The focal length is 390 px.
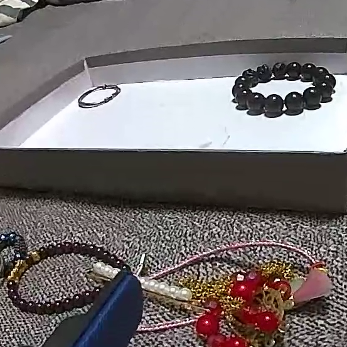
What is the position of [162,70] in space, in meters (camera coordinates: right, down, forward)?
(-0.014, -0.103, 0.386)

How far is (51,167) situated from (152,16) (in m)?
0.49

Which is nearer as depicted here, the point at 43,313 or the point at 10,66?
the point at 43,313

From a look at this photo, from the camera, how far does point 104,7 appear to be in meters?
0.83

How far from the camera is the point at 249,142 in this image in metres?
0.26

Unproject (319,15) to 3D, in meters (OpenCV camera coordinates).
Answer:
(0.198, -0.229, 0.492)

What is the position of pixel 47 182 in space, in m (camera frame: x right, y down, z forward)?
(-0.088, 0.006, 0.256)

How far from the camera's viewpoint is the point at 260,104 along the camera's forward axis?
0.28 meters

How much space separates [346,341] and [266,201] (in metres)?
0.09

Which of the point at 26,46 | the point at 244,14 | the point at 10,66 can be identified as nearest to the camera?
the point at 244,14

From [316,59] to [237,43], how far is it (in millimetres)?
75

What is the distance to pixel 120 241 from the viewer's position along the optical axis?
0.21 meters

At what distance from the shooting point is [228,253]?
0.18 meters

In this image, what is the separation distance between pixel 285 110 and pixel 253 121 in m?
0.03

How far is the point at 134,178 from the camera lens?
0.22m

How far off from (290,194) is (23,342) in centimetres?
14.9

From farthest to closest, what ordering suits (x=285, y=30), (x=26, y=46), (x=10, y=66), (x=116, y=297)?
(x=26, y=46) → (x=10, y=66) → (x=285, y=30) → (x=116, y=297)

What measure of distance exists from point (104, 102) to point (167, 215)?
0.667ft

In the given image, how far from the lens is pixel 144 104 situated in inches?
13.84

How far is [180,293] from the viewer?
15.7 centimetres

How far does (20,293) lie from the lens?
0.623 ft

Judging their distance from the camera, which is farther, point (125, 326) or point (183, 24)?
point (183, 24)

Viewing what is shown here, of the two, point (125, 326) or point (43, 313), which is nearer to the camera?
point (125, 326)
